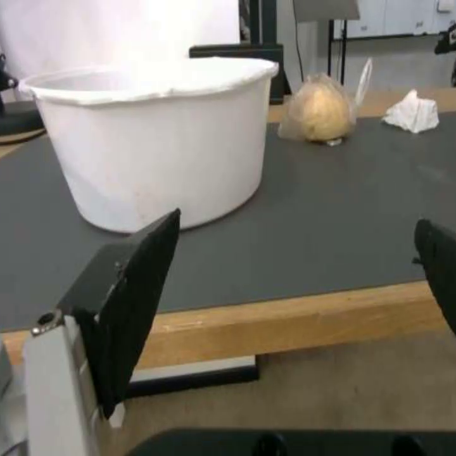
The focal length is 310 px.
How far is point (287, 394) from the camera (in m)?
1.165
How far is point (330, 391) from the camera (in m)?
1.171
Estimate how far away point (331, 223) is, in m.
0.271
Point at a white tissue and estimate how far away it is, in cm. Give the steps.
Position in the image: (413, 114)
Edges: (396, 104), (436, 125)
Size in pixels = √((436 − 396)² + (125 − 104)²) = 45 px
Physical size ≈ 6.7 cm
Depth = focal length × physical size ÷ size in pixels = 310 × 6.7 ÷ 45 = 46.2 cm
